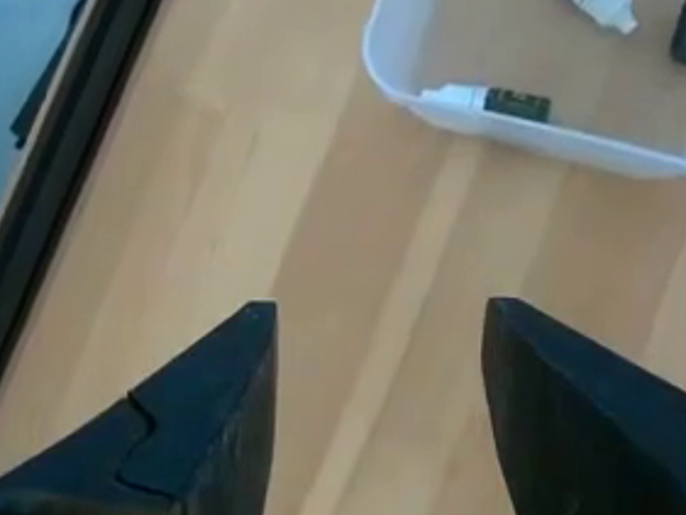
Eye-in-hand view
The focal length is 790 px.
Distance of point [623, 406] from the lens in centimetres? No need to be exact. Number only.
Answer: 8
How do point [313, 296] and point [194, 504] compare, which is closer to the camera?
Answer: point [194, 504]
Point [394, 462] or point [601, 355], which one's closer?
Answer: point [601, 355]
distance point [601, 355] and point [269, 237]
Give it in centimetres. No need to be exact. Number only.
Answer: 25
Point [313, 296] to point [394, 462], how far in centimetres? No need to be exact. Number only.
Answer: 7
